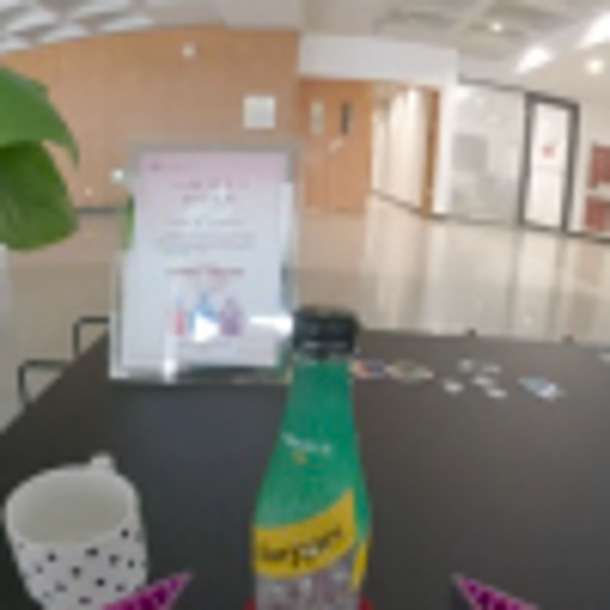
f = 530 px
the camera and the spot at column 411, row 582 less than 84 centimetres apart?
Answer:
yes
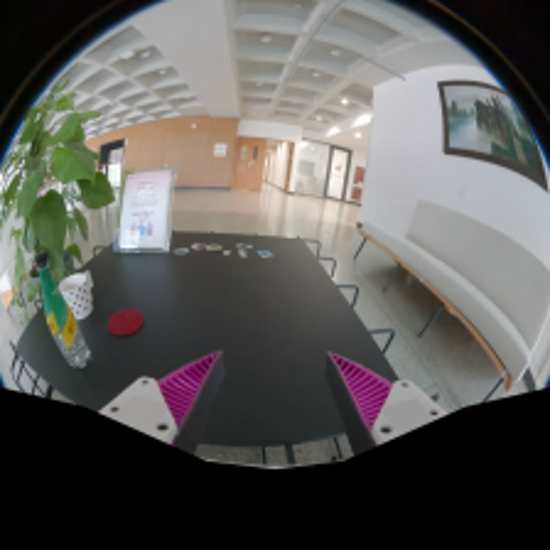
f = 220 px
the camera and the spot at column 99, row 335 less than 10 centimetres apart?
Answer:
no
